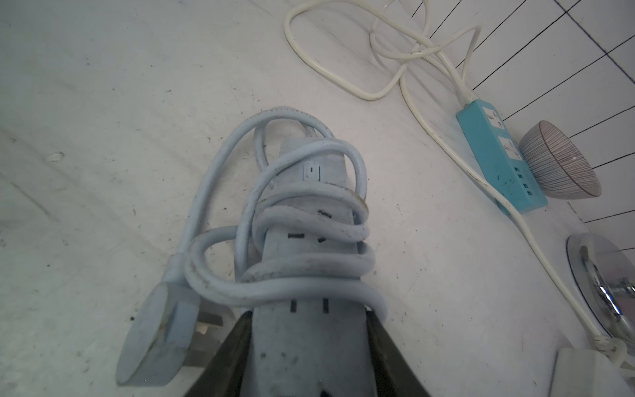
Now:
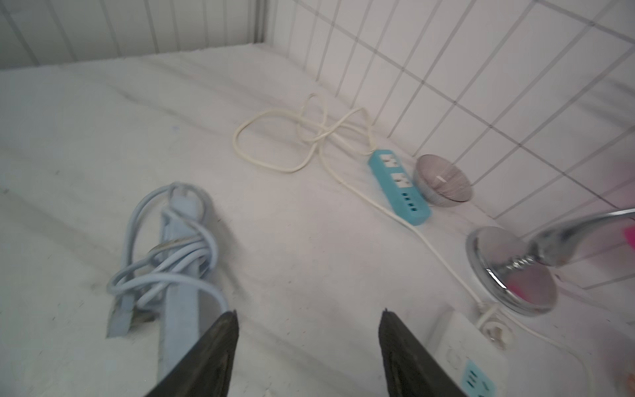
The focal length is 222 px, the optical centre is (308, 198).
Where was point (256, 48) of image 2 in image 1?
out of view
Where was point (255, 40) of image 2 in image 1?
out of view
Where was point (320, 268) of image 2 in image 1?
[415, 256]
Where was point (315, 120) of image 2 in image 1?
[390, 37]
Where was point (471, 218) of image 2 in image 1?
[564, 217]
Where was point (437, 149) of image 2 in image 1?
[543, 118]
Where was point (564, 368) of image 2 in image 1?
out of view
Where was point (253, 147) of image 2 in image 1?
[313, 46]
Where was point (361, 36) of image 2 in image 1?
out of view
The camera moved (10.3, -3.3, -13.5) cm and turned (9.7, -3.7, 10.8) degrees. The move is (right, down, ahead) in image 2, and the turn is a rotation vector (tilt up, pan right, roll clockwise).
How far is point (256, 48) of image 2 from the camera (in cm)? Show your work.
Same point in image 1: out of view, so can't triangulate
Depth by eye ≈ 69.5 cm
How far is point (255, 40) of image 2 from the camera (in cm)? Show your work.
Same point in image 1: out of view, so can't triangulate
Depth by eye ≈ 71.3 cm
